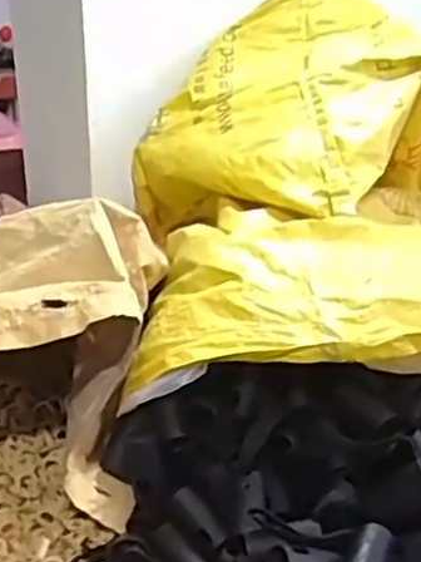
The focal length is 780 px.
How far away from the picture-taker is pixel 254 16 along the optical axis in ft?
3.723

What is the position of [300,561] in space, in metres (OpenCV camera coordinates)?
(0.065, 0.203, 0.541)

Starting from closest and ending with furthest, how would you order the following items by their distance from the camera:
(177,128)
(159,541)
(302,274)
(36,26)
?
(159,541), (302,274), (177,128), (36,26)

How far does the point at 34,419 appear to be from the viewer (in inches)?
30.35

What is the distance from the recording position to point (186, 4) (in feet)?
3.679

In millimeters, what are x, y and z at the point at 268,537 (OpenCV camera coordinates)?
(45, 197, 577)

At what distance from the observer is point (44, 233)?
71.0cm

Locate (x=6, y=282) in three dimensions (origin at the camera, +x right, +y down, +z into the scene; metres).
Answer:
(-0.176, 0.003, 0.678)

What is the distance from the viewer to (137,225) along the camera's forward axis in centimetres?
74.1

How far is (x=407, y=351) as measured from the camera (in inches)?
25.88

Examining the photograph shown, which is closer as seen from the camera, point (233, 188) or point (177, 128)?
point (233, 188)

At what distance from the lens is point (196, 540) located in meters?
0.633

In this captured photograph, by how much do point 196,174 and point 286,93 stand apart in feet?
0.461

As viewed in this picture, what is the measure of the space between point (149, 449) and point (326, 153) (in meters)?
0.404

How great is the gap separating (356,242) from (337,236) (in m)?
0.020

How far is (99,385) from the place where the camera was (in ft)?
2.107

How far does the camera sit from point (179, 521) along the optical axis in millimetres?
644

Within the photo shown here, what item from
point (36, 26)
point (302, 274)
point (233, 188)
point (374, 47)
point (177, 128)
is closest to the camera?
point (302, 274)

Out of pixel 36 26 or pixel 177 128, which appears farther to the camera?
pixel 36 26

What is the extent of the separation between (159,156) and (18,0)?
25.72 inches

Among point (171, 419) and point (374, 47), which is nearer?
point (171, 419)

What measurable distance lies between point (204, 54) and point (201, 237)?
0.427 meters

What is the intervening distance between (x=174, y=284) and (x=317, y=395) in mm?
181
